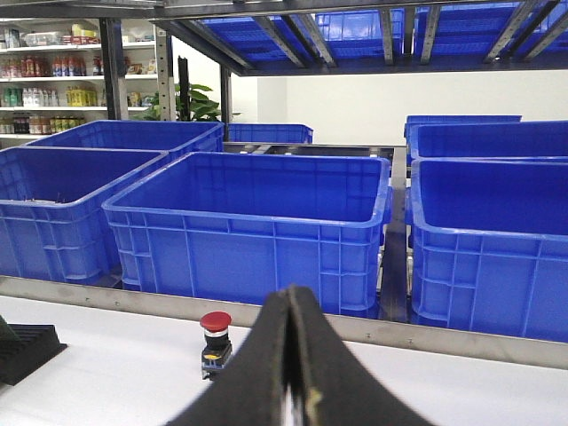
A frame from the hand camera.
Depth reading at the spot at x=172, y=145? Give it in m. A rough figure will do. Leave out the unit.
1.24
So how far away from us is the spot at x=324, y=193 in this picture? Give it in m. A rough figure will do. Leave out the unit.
0.86
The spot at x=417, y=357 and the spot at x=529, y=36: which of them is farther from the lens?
spot at x=529, y=36
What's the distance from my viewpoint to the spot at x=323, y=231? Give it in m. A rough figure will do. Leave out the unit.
0.58
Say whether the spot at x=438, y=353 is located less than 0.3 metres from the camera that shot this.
Nope
